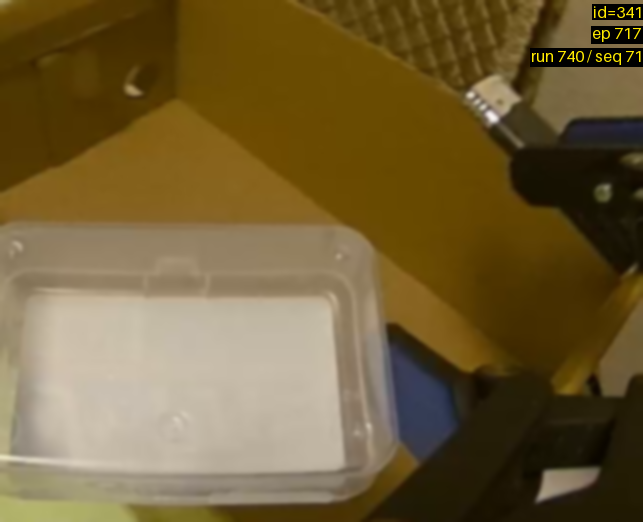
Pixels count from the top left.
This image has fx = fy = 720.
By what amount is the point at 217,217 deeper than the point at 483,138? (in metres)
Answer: 0.108 m
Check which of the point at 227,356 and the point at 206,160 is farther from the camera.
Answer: The point at 206,160
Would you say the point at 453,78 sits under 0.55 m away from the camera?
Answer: No
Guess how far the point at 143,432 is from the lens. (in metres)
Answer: 0.129 m
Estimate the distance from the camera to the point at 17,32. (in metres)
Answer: 0.357 m
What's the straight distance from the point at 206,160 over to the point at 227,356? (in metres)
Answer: 0.348 m
